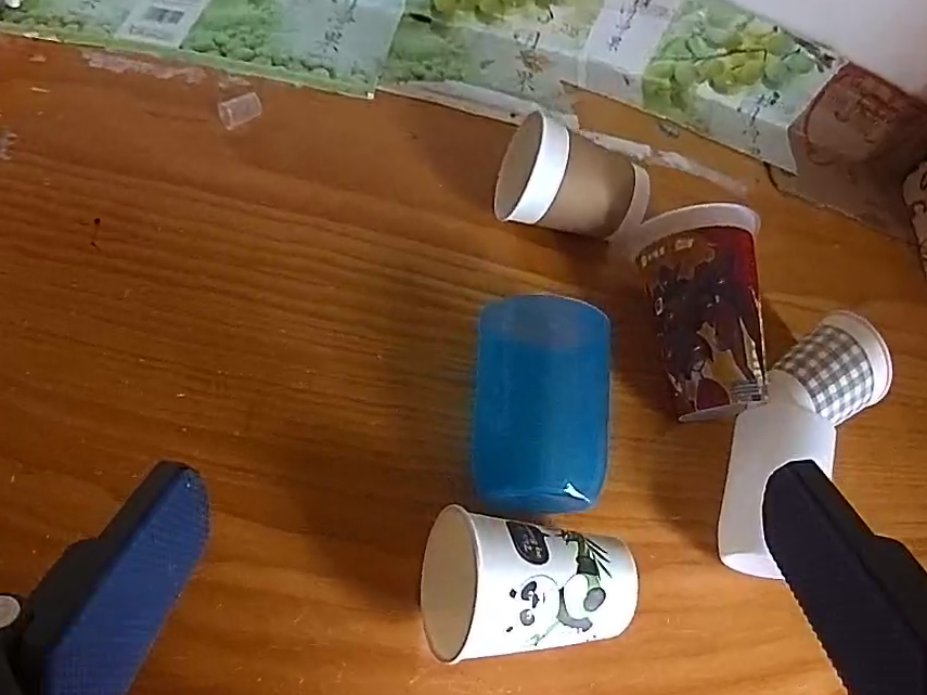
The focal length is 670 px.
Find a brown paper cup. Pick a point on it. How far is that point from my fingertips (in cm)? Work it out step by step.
Where the fingertips would meet: pixel (479, 450), depth ≈ 13.1 cm
Brown paper cup: pixel (559, 180), depth ≈ 38.7 cm
Forward = object depth - fingertip depth = 38.7 - 13.1 = 25.6 cm
Right of the fingertips ≈ 4.7 cm
Down from the fingertips ≈ -9.1 cm
Straight-line distance = √(forward² + right² + down²) = √(25.6² + 4.7² + (-9.1)²) = 27.6 cm
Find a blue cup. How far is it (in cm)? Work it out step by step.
Position in the image: (541, 400)
Edge pixels: (473, 403), (609, 407)
Span in pixels = √((609 - 473)² + (407 - 403)²) = 136 px
Actual span ≈ 6.7 cm
Distance = focal length × actual span / span in pixels = 670 × 6.7 / 136 = 33.0 cm
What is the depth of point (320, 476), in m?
0.318
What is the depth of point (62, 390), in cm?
29.9
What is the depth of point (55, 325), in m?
0.315
